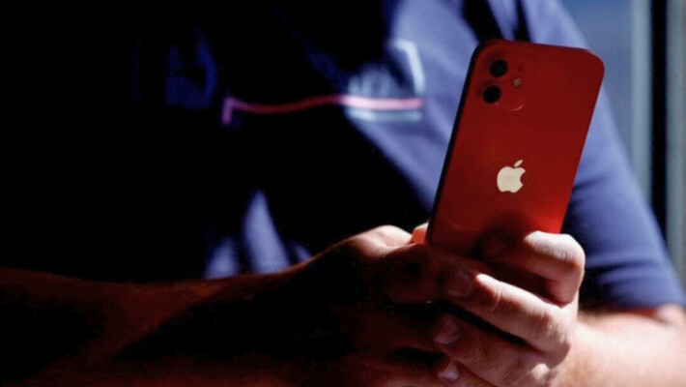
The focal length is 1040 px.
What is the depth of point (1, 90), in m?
0.718
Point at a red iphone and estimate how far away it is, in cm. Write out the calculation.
Position in the image: (514, 141)
Opposite edges: (464, 252), (558, 48)
Apparent span = sqrt((558 - 464)**2 + (252 - 48)**2) = 225 px
Physical span ~ 12.6 cm
Depth = focal length * physical span / apparent span = 1040 * 12.6 / 225 = 58.2 cm
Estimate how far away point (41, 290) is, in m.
0.652
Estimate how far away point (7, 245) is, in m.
0.711
